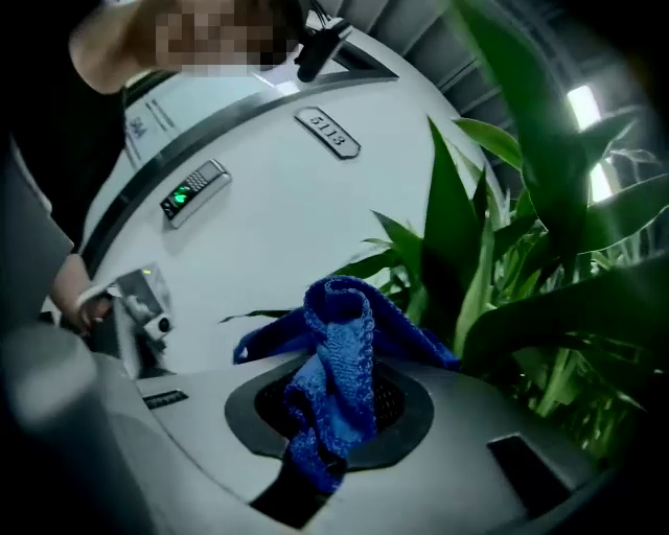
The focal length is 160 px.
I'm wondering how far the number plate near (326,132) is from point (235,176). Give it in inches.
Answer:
The segment joining point (235,176) and the number plate near (326,132) has a length of 11.6 inches.
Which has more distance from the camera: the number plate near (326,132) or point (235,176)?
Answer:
Comparing how far point (235,176) and the number plate near (326,132) are from the camera, the farther is the number plate near (326,132).
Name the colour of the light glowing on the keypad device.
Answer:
Green
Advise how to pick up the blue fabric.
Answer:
Pinch a raised fold and lift it slowly so it doesn't snag.
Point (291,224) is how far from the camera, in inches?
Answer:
From the viewpoint of this photo, point (291,224) is 14.9 inches away.
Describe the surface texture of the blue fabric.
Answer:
It has a bumpy, textured weave with rough-looking edges.
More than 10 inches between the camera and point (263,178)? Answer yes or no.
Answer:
Yes.
